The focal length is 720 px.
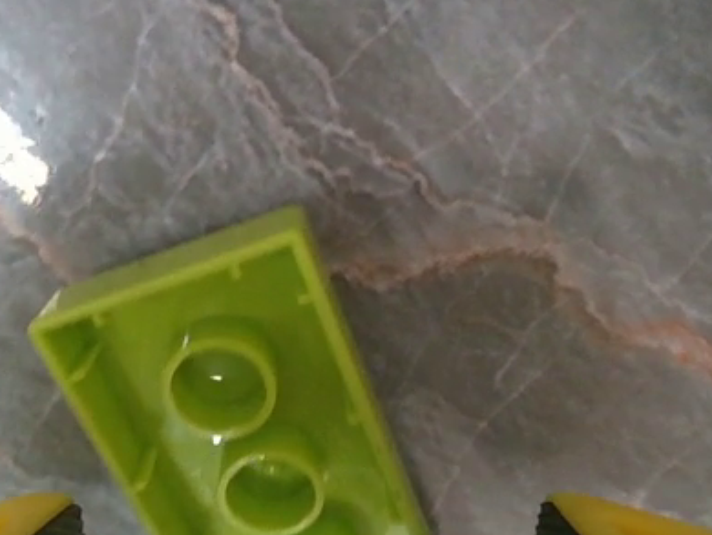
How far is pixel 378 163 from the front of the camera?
0.085 meters

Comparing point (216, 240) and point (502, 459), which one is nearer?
point (216, 240)

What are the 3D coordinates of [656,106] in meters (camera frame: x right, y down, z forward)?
(0.034, -0.019, 0.084)

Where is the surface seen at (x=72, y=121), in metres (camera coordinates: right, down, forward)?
(-0.033, -0.017, 0.080)

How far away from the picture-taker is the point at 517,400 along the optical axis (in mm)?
98

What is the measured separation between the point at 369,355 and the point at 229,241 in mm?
27

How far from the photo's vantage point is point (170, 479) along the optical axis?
0.289 ft

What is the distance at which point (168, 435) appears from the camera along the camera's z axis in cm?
8.6

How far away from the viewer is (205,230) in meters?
0.087

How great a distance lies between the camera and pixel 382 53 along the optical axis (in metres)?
0.080

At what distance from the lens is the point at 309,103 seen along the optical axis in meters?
0.081

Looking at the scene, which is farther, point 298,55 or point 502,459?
point 502,459

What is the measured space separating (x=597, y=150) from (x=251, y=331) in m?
0.046

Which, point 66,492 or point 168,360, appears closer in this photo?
point 168,360

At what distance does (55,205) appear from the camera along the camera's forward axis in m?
0.084

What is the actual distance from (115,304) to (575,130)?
0.183 ft

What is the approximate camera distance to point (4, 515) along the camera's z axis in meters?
0.079

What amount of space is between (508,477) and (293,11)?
2.73 inches

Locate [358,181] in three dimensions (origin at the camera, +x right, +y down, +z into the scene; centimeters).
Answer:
(0.0, -1.0, 8.5)

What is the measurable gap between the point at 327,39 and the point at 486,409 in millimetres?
53
